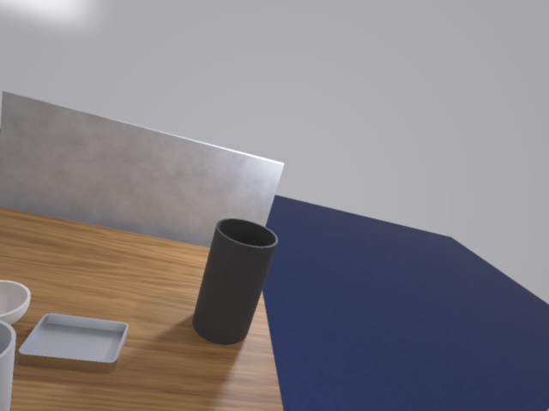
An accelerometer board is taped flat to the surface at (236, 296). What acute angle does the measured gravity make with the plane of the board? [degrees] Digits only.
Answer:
0
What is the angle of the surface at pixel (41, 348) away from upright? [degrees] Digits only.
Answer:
90
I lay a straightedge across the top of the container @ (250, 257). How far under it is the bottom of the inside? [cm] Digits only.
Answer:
21.9
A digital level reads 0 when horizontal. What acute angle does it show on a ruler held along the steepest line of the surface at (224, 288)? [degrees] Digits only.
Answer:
90
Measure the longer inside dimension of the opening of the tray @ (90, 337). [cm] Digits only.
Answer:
13.1
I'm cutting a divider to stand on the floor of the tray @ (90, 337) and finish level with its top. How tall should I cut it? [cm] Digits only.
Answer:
1.8
